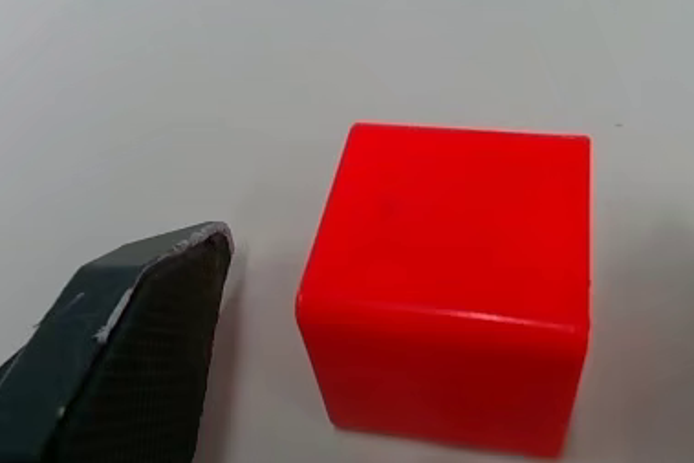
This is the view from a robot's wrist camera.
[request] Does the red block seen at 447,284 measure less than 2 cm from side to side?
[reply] No.
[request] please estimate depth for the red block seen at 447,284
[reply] About 7.5 cm.
